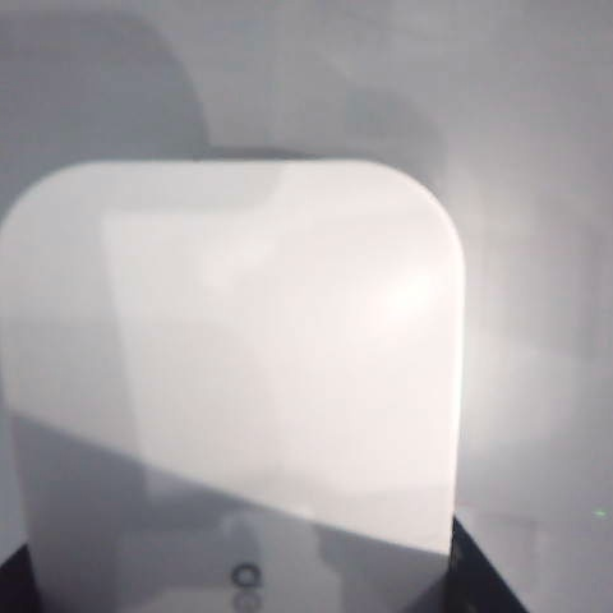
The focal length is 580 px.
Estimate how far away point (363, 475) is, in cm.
8.8
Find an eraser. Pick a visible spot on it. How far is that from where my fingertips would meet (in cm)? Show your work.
Where the fingertips would meet: at (258, 530), depth ≈ 9.6 cm
Eraser: at (230, 359), depth ≈ 8.3 cm
Forward = object depth - fingertip depth = 8.3 - 9.6 = -1.3 cm
Right of the fingertips ≈ -0.3 cm
Down from the fingertips ≈ -2.9 cm
Total distance = √(forward² + right² + down²) = √((-1.3)² + (-0.3)² + (-2.9)²) = 3.2 cm
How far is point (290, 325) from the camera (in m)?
0.083
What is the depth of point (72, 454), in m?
0.086
